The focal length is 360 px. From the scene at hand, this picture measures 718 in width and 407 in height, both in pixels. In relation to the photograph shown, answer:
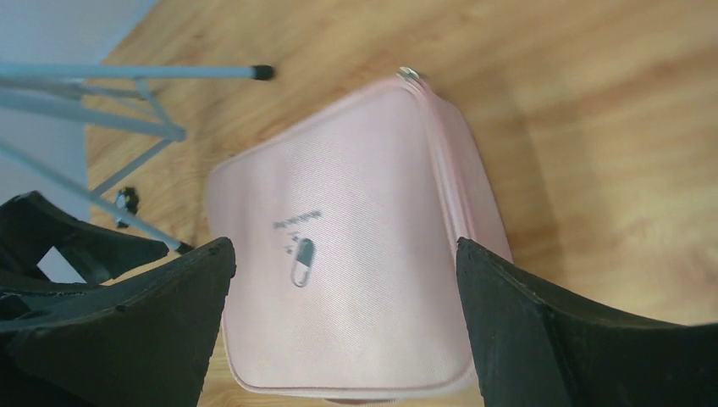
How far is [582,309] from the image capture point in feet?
0.239

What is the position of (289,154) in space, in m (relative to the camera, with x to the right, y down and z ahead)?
(-0.056, -0.040, 0.310)

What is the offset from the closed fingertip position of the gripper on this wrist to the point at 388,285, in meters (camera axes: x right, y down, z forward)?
(0.028, 0.039, 0.100)

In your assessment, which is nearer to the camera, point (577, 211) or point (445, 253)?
point (445, 253)

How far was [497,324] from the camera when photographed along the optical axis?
0.330 feet

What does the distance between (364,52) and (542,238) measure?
0.845 ft

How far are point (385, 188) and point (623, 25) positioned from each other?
0.212 metres

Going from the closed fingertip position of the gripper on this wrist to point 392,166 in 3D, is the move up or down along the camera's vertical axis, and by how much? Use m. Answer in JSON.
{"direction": "up", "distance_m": 0.042}

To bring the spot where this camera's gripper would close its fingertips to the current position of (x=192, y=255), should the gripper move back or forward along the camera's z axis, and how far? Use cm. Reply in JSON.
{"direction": "back", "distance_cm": 3.1}

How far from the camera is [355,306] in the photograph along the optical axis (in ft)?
0.863

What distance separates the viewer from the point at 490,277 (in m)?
0.106

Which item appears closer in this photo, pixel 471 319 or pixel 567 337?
pixel 567 337

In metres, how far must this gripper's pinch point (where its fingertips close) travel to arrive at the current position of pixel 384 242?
0.108

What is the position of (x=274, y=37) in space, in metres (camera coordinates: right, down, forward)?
(-0.106, -0.215, 0.475)

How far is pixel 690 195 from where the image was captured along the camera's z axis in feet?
0.784

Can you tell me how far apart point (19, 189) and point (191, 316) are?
91.9cm

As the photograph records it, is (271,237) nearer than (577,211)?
No

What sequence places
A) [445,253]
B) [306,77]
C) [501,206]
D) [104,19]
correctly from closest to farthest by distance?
[445,253], [501,206], [306,77], [104,19]

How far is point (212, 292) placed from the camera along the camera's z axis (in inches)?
4.99

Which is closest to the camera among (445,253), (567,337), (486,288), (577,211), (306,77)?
(567,337)

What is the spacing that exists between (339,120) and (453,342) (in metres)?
0.177

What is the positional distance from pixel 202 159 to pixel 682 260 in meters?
0.560

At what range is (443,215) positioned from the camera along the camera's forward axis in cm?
23.8

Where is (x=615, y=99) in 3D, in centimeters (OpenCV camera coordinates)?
(19.1, -7.5, 26.4)

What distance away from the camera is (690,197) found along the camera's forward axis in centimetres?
23.9

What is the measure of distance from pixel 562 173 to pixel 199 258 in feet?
0.890

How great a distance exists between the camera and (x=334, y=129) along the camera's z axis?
285 mm
